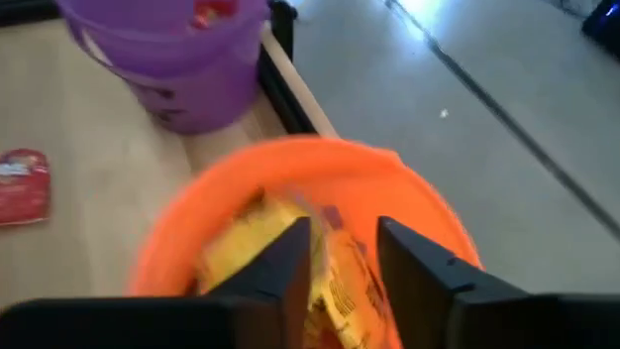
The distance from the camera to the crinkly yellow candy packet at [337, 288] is 6 inches.
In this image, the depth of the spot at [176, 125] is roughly 12 inches.
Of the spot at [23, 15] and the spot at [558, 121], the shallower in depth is the spot at [23, 15].
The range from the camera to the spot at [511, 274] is 46 inches.
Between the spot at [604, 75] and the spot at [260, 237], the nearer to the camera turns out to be the spot at [260, 237].
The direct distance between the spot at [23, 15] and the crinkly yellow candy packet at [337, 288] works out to 18 inches.
